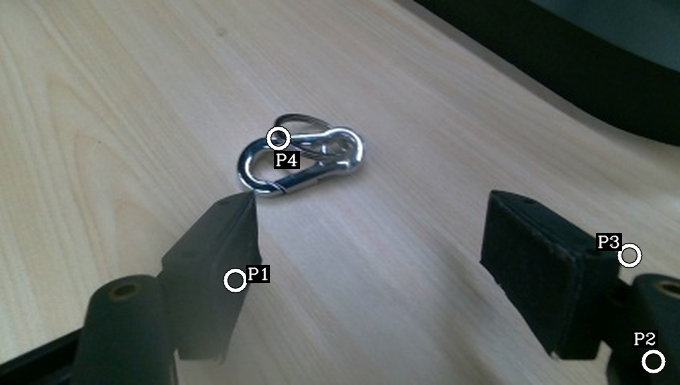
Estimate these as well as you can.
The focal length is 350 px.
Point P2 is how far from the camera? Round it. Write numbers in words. Five centimetres.
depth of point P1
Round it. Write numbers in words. Eight centimetres.
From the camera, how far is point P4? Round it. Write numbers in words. Fourteen centimetres.
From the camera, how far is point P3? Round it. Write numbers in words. Twelve centimetres.
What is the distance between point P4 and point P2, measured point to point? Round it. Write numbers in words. Twelve centimetres.
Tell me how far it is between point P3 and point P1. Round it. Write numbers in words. Thirteen centimetres.
